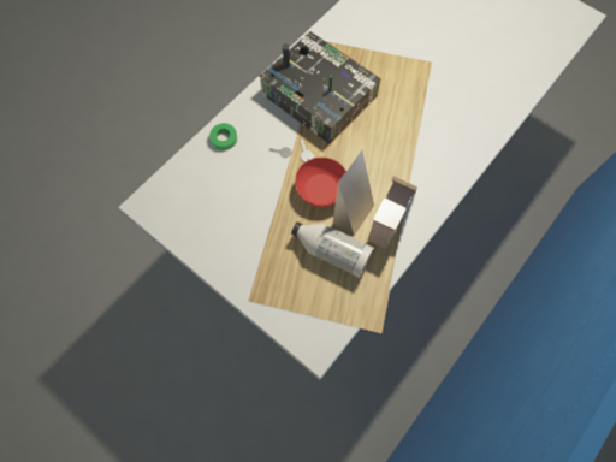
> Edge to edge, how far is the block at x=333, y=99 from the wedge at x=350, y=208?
13.0 cm
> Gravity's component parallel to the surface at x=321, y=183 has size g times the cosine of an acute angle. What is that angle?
90 deg
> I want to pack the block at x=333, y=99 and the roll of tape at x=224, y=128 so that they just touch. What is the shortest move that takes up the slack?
11.4 cm
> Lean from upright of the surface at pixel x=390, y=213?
90 deg
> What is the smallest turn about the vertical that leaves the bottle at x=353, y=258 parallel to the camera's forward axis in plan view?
64 deg
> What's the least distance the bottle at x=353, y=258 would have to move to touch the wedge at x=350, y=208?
2.2 cm
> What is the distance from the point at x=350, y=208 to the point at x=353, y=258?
9.7 cm
